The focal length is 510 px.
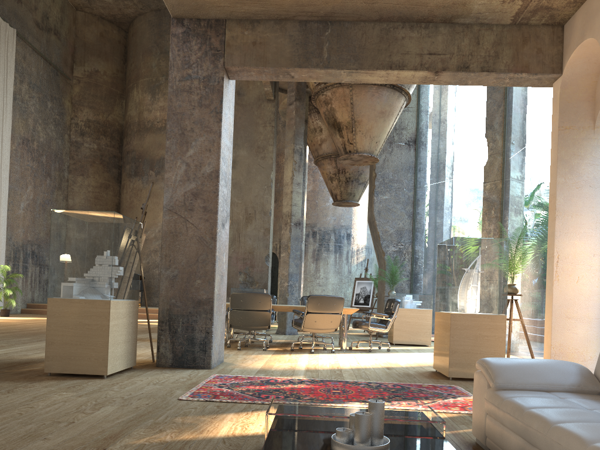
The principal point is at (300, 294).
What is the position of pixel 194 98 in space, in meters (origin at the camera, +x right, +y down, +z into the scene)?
(-1.16, -2.16, 5.66)

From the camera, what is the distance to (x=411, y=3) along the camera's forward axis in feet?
17.1

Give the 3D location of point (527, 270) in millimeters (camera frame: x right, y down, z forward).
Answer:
(12100, -1256, 27371)

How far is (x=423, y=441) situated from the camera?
2231 millimetres

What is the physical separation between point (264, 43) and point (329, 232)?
13.5 metres

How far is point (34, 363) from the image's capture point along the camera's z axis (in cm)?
553

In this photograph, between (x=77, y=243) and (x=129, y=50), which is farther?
(x=77, y=243)

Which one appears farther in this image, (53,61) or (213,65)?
(53,61)

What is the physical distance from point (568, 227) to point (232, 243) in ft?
27.7

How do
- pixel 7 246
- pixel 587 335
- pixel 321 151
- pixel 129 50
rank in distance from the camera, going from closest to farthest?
pixel 587 335 → pixel 321 151 → pixel 7 246 → pixel 129 50

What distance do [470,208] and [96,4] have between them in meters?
26.1

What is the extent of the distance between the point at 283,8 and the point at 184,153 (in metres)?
1.84

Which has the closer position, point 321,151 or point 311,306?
point 311,306

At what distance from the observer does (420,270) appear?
26015 mm

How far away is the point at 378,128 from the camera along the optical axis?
9887 mm

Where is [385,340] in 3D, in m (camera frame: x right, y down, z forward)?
(1.88, 1.00, 11.29)

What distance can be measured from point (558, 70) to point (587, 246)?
1.92m

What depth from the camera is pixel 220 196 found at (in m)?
5.71

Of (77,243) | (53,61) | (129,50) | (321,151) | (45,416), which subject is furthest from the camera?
(77,243)

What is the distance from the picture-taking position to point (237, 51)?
18.5 feet

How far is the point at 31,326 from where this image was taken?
436 inches

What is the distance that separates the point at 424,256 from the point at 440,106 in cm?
3034

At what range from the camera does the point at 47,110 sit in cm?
1795
